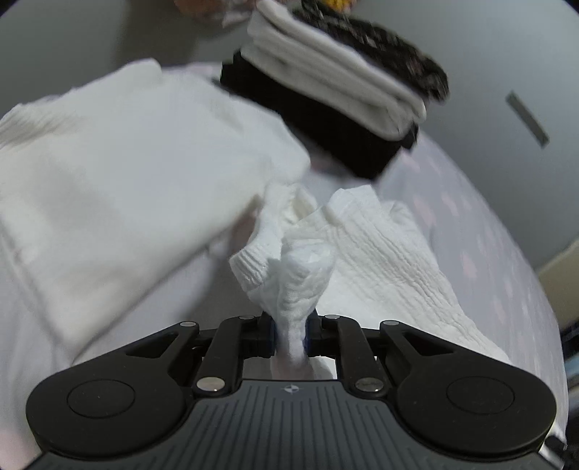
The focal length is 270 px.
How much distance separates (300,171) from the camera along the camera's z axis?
1.024ft

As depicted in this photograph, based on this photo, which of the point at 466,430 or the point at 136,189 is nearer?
the point at 466,430

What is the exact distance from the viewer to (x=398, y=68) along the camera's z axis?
0.849 ft

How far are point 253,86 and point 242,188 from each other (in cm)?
23.7

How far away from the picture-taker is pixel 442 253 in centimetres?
41.6

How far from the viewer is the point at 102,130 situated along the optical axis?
0.619 feet

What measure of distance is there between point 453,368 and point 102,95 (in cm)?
33.5

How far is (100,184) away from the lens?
6.44 inches

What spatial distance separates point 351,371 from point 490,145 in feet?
6.12

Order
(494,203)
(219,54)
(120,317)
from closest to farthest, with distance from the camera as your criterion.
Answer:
(120,317), (219,54), (494,203)

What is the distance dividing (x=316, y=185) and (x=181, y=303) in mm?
224

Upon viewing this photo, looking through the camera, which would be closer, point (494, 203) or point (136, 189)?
point (136, 189)

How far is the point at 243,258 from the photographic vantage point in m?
0.14

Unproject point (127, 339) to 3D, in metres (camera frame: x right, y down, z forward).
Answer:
(-0.113, 0.068, 0.153)

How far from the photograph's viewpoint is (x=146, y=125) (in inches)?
8.64

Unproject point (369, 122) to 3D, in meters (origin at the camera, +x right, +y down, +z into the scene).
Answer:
(0.101, -0.153, 0.314)

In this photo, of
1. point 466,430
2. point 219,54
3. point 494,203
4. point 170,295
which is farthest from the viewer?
point 494,203

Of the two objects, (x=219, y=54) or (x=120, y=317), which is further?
(x=219, y=54)

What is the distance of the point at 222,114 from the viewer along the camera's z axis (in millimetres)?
299

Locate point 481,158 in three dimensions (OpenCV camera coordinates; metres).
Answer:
(1.226, -0.536, 1.360)

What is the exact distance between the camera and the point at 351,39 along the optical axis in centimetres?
26.6

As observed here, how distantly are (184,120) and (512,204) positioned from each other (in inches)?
76.46

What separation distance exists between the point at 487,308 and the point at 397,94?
0.43 meters
